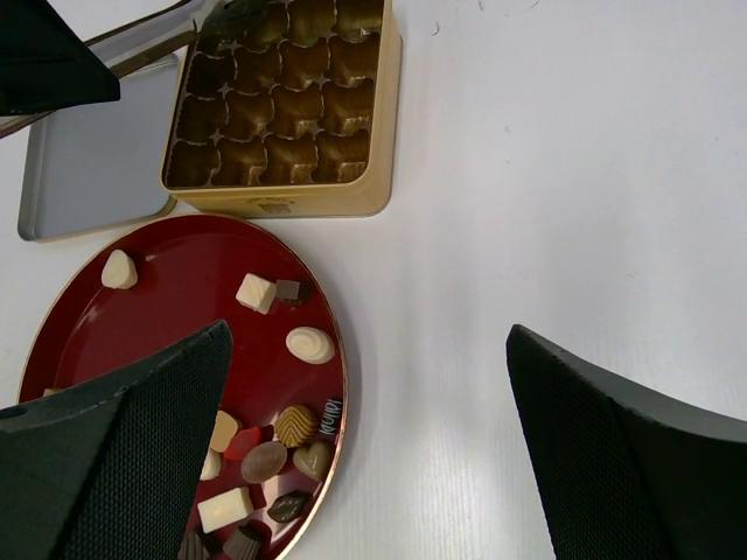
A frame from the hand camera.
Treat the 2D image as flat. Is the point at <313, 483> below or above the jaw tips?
below
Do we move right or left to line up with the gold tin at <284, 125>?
left
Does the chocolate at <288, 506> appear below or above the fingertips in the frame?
below
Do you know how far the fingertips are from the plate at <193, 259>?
around 30.4 cm
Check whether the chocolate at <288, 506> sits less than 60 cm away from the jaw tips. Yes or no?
yes
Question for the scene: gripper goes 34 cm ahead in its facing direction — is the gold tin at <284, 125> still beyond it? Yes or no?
no
